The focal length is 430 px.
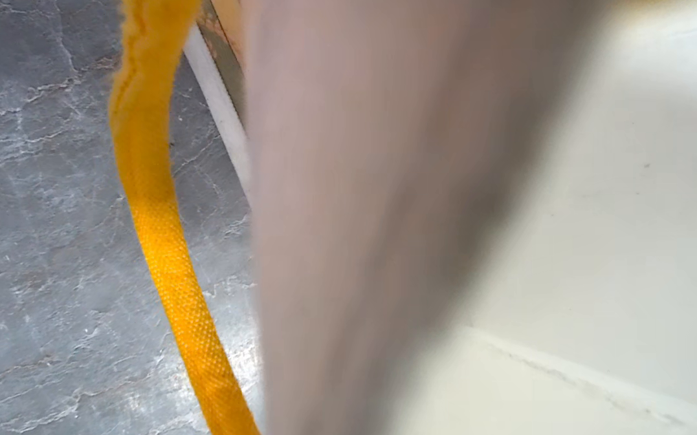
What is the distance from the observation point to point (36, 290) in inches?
8.37

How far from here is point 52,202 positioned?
0.210m

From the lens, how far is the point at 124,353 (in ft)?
0.768

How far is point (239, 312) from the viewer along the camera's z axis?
10.07 inches

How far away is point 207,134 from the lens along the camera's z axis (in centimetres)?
23.6

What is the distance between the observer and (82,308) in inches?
8.76

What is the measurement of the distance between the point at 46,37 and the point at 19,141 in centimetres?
5.1

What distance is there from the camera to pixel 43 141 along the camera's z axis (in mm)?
205

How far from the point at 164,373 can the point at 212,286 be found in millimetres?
57

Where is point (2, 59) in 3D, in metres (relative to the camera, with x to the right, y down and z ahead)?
(-0.171, -0.073, 0.194)

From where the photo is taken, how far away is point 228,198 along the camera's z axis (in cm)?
24.5

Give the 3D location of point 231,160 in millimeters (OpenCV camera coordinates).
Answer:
(-68, -30, 242)

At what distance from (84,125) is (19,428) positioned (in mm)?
163

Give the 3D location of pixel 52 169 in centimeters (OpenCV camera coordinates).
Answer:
(-15.5, -2.4, 20.9)

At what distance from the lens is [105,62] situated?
0.212 meters
